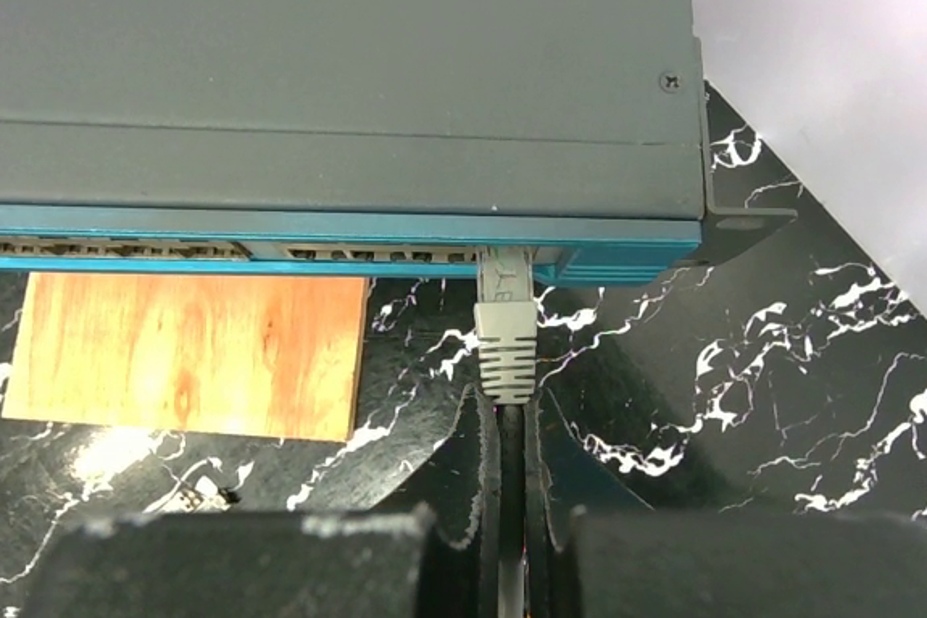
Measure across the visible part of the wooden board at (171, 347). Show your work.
Real span ≈ 22.6 cm
Edge pixels: (18, 337), (359, 360)
Span in pixels = √((359 − 18)² + (360 − 337)²) = 342 px
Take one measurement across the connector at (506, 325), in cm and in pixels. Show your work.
Real span ≈ 1.2 cm
Edge pixels: (476, 325), (536, 325)
Span in pixels = 536 − 476 = 60 px
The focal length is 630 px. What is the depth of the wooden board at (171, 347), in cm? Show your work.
Depth = focal length × real span ÷ span in pixels = 630 × 22.6 ÷ 342 = 41.6 cm
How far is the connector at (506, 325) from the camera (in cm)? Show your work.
Depth = focal length × real span ÷ span in pixels = 630 × 1.2 ÷ 60 = 12.6 cm
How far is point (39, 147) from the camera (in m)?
0.11
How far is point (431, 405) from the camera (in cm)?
41.6
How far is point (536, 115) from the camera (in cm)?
12.3
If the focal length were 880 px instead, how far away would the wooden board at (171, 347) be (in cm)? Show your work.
Depth = focal length × real span ÷ span in pixels = 880 × 22.6 ÷ 342 = 58.2 cm
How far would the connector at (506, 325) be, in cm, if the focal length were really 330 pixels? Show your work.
Depth = focal length × real span ÷ span in pixels = 330 × 1.2 ÷ 60 = 6.6 cm
